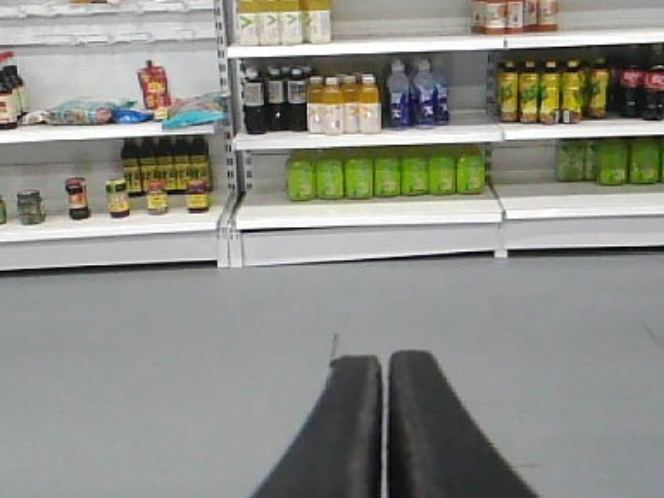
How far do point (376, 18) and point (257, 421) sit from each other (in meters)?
1.479

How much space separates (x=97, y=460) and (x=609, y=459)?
1050mm

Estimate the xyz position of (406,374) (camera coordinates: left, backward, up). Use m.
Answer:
(-0.009, -0.109, -0.016)

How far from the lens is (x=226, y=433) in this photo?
74.27 inches

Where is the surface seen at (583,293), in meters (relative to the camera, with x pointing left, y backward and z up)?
(-0.754, -2.544, -0.135)

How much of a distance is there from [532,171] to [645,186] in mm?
400

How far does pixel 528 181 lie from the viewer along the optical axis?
309.8 cm

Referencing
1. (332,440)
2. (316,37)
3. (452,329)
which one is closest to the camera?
(332,440)

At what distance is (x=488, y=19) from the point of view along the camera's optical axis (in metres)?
2.765

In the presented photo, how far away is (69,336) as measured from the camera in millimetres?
2475

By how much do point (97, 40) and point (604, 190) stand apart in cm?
186.3

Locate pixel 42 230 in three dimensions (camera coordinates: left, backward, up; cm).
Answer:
(96.3, -291.1, 6.6)

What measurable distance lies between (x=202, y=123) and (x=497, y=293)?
1.107m

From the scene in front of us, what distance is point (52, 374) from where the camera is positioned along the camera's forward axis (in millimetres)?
2260

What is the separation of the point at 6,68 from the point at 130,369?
1.285 meters

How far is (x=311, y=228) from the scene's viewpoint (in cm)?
269.2

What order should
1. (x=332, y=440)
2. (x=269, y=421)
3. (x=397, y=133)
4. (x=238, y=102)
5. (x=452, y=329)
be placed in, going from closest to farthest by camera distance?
(x=332, y=440) < (x=269, y=421) < (x=452, y=329) < (x=397, y=133) < (x=238, y=102)

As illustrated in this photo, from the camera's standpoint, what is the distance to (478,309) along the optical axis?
2375 mm

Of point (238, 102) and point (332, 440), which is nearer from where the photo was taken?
point (332, 440)

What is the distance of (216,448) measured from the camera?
183.1cm

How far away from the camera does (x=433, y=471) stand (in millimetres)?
88

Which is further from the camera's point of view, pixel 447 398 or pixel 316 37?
pixel 316 37
